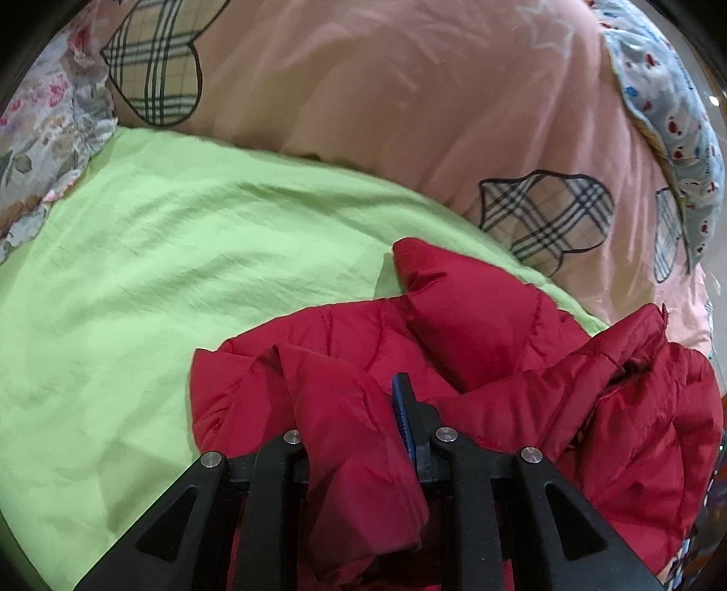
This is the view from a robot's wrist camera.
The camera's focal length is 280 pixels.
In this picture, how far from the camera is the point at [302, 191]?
About 0.192 m
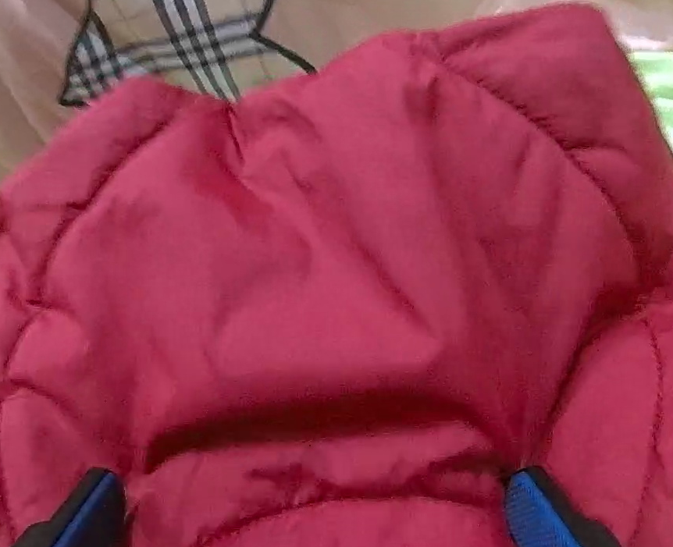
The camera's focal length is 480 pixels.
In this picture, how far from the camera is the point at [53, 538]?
About 0.071 m
